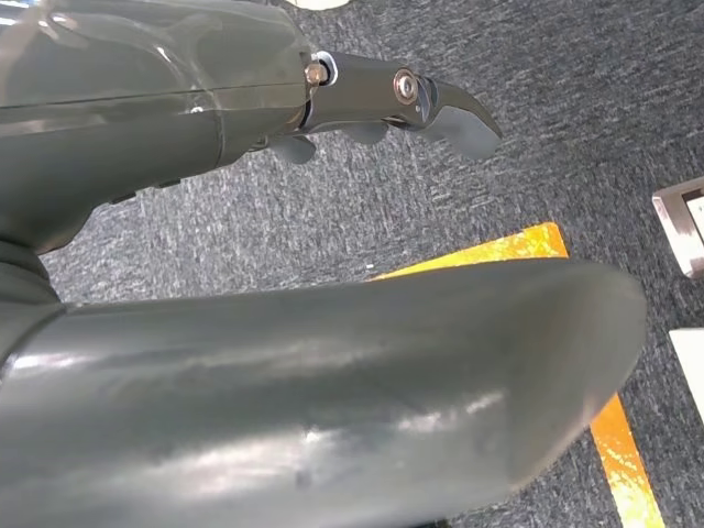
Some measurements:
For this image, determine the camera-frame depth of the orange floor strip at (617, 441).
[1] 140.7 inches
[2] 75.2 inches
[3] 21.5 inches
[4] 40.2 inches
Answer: [3]
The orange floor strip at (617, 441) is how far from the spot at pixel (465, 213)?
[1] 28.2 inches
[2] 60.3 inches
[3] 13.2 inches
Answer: [3]
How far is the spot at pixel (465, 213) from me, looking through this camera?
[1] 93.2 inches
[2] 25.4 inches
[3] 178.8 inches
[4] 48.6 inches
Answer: [2]
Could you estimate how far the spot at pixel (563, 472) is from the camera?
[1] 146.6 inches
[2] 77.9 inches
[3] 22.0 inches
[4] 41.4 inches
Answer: [3]
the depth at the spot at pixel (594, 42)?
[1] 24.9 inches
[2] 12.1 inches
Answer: [1]
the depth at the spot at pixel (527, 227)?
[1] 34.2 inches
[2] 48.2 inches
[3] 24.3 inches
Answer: [3]
